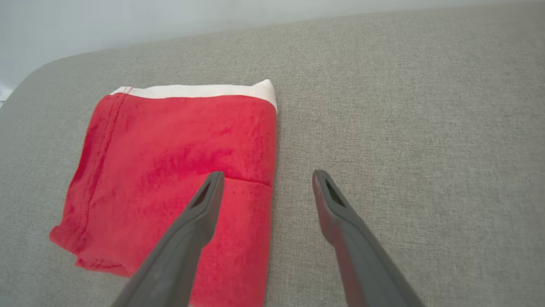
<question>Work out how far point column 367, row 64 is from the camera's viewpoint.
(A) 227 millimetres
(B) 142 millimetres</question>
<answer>A</answer>
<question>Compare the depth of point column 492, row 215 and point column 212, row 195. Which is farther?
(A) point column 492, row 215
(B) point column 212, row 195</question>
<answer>A</answer>
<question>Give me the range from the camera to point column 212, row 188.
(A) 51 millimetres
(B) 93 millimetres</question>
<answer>B</answer>
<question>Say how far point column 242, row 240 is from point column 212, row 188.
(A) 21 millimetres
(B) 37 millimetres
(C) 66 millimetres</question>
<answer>C</answer>
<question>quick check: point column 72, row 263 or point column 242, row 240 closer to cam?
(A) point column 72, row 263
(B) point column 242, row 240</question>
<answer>B</answer>
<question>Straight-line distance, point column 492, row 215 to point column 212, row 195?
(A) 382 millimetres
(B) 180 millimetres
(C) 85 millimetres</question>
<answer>B</answer>
